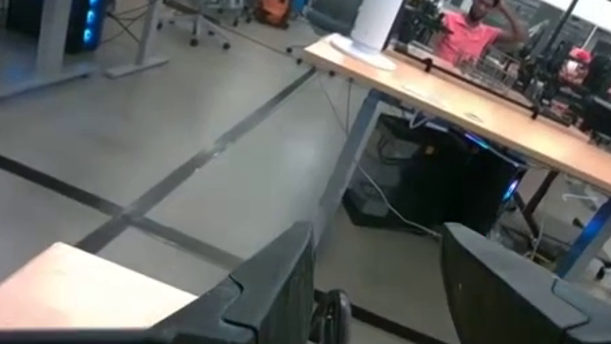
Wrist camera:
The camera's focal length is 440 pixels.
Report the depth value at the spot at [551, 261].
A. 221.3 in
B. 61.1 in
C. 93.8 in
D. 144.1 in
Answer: C
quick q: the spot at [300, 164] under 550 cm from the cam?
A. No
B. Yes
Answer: B
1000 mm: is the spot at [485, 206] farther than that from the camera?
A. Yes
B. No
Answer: A
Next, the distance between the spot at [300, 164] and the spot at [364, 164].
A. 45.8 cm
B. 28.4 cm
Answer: A
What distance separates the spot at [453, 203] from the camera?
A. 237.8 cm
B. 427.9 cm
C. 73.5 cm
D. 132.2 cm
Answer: A
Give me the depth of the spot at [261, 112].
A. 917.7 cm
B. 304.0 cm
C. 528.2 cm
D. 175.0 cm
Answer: B
